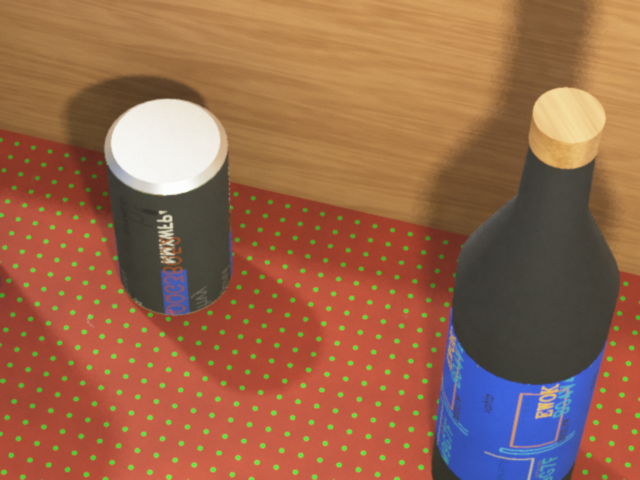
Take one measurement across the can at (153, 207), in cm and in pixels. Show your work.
Real span: about 6.4 cm
Edges: (112, 210), (229, 203)
Span in the image = sqrt((229 - 112)^2 + (210 - 203)^2) = 117 px
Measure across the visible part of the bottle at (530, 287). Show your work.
Real span: about 7.5 cm
Edges: (455, 277), (616, 299)
Span in the image = sqrt((616 - 455)^2 + (299 - 277)^2) = 162 px
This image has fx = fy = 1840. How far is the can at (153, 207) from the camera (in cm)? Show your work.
Distance from the camera = focal length * real span / span in the image = 1840 * 6.4 / 117 = 100.6 cm
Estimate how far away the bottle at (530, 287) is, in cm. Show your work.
Distance from the camera = focal length * real span / span in the image = 1840 * 7.5 / 162 = 85.2 cm
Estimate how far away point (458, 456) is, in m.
0.941
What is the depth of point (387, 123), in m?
1.036
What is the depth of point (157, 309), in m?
1.054
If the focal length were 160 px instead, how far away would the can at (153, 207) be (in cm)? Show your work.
Distance from the camera = focal length * real span / span in the image = 160 * 6.4 / 117 = 8.8 cm
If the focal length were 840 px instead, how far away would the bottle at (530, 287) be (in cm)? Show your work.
Distance from the camera = focal length * real span / span in the image = 840 * 7.5 / 162 = 38.9 cm
